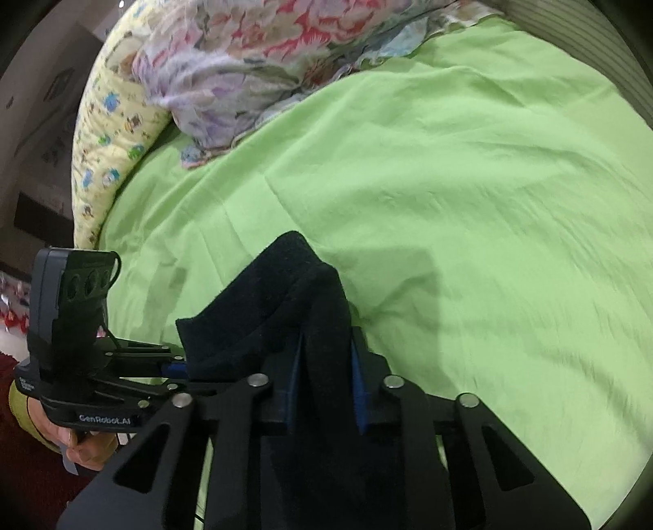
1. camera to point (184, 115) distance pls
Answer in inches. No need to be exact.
Depth: 8 inches.
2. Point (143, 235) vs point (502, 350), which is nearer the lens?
point (502, 350)
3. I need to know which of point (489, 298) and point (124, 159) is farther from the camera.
My answer is point (124, 159).
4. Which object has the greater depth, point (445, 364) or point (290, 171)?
Point (290, 171) is the more distant one.
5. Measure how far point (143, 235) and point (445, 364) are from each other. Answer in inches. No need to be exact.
I get 13 inches.
